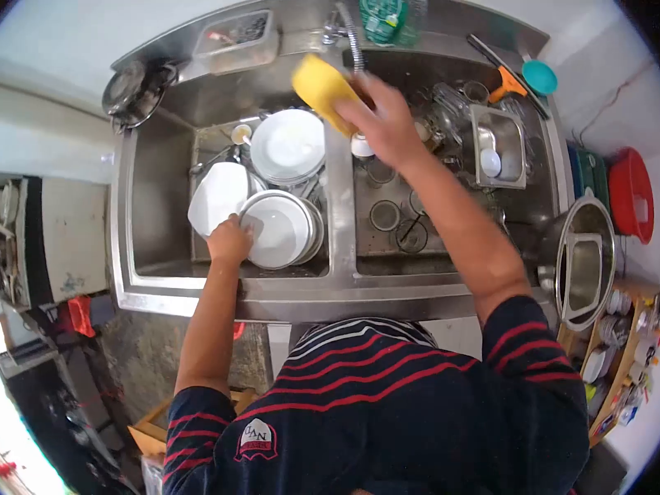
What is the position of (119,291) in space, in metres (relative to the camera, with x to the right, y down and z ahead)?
(-0.549, 0.113, 0.490)

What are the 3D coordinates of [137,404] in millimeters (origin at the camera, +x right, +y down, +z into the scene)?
(-1854, 1527, 1572)

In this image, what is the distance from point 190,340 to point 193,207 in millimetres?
469

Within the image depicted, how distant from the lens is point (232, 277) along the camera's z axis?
0.451 meters

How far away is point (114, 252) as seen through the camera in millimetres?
484

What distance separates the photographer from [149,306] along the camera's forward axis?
48.9cm

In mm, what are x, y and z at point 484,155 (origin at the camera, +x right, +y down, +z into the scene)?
(394, -232, 526)

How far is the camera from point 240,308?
50.4 centimetres

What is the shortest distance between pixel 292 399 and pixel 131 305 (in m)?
0.523

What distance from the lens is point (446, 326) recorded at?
139.0 cm

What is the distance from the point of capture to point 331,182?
45.8cm

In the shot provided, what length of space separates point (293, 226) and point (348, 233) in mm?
191

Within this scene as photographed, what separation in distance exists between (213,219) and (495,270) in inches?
27.85

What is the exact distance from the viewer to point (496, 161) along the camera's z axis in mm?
517

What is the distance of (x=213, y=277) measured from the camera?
0.434 metres

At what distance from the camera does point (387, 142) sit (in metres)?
0.258
